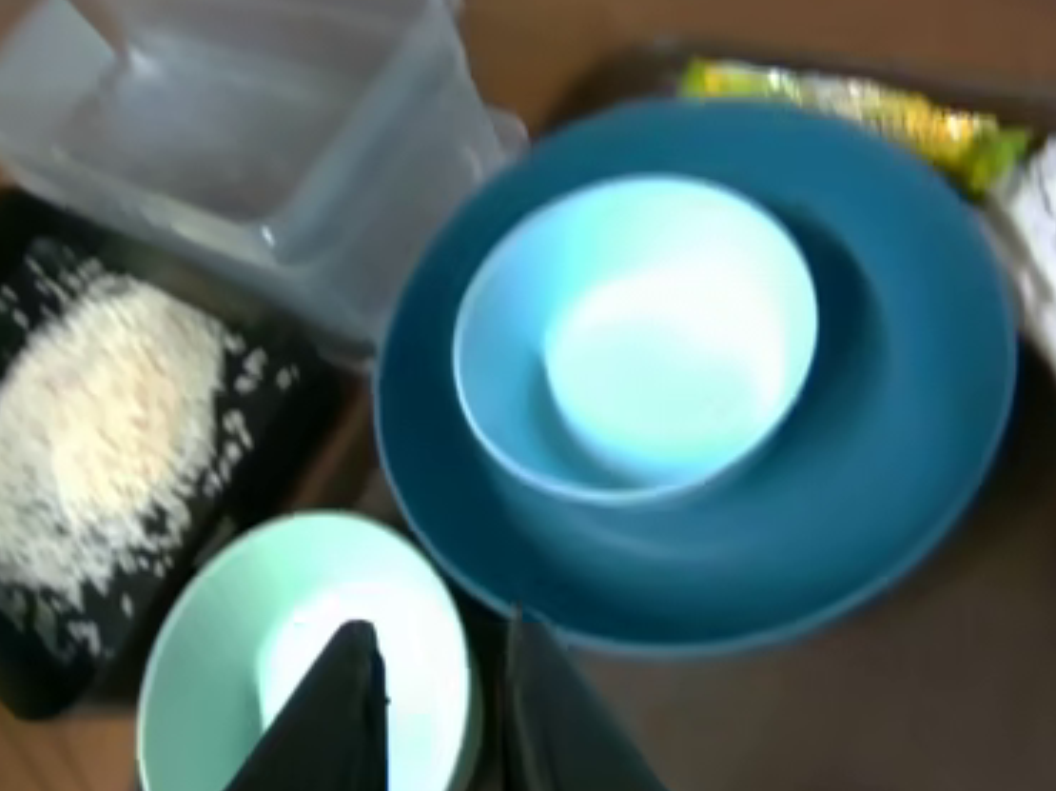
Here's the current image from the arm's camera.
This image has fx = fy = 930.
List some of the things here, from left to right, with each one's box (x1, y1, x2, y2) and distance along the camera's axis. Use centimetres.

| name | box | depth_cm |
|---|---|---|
| blue plate | [377, 103, 1016, 654] | 29.3 |
| light blue bowl | [454, 174, 819, 505] | 35.3 |
| yellow wrapper | [682, 60, 1033, 200] | 31.4 |

